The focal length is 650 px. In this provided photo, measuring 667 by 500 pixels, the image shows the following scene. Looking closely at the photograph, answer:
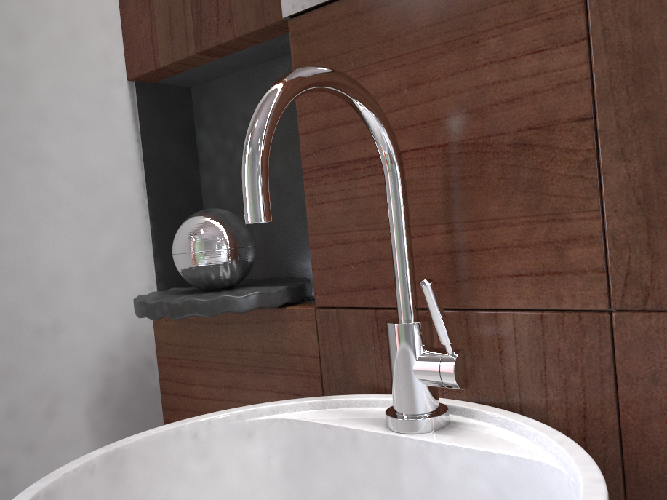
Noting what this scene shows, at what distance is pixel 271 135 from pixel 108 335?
529 mm

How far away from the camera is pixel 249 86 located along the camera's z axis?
92 centimetres

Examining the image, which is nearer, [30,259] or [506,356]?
[506,356]

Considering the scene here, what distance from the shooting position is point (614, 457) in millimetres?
521

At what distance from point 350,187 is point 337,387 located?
219 millimetres

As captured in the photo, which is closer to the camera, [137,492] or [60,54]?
[137,492]

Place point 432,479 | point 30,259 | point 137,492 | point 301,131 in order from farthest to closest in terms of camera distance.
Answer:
1. point 30,259
2. point 301,131
3. point 137,492
4. point 432,479

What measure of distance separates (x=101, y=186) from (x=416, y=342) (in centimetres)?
52

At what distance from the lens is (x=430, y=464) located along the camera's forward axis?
54cm

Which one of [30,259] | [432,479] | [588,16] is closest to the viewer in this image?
[588,16]

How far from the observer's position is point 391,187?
57 centimetres

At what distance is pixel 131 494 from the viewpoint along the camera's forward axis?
1.88 ft

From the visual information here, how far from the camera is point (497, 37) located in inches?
21.8

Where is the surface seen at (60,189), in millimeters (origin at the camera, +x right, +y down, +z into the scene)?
(-349, -77, 825)

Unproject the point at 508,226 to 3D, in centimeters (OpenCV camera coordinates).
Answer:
(15, -2, 56)

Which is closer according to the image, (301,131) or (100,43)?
(301,131)

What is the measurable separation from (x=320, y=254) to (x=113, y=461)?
0.95 feet

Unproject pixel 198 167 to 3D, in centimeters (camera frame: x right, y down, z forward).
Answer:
(-21, -13, 100)

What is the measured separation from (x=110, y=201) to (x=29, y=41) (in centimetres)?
22

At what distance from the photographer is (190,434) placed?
24.4 inches

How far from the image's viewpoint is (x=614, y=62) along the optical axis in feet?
1.62

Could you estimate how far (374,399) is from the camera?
0.64m

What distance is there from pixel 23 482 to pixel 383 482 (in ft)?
1.53
